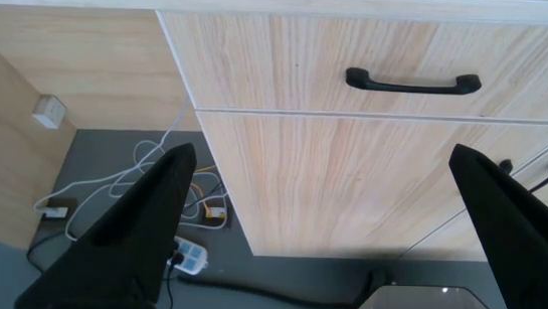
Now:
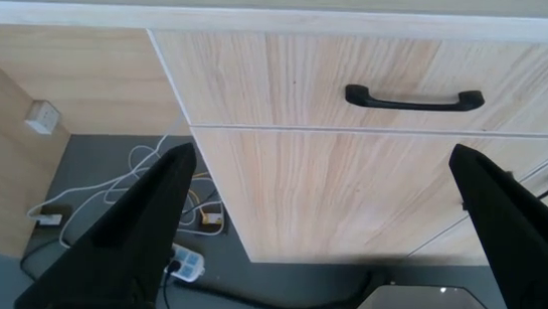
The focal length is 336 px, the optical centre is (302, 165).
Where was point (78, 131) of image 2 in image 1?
[84, 126]
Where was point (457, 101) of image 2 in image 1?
[454, 84]
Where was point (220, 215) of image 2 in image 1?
[223, 210]
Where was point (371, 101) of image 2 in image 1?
[371, 83]
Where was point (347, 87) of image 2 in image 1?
[348, 70]
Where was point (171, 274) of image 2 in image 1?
[174, 266]
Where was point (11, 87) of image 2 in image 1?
[19, 81]
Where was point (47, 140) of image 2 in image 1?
[54, 134]
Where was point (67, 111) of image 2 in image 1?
[74, 106]
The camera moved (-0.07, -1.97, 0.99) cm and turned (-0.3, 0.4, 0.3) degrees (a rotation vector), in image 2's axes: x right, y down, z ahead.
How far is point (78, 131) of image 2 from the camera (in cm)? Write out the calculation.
Same point in image 1: (84, 126)
Lens distortion: small
Corrected for the turn = (84, 126) rotated by (0.3, -0.4, -0.3) degrees = (80, 125)
Disparity in y = 125 - 131 = -6 px, too small to triangulate
Depth ~ 110.0 cm
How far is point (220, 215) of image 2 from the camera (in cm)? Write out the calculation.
Same point in image 1: (223, 210)
Lens distortion: small
Corrected for the turn = (223, 210) rotated by (0.3, -0.4, -0.3) degrees = (221, 209)
Disparity in y = 209 - 215 = -6 px, too small to triangulate
Depth ~ 102.1 cm
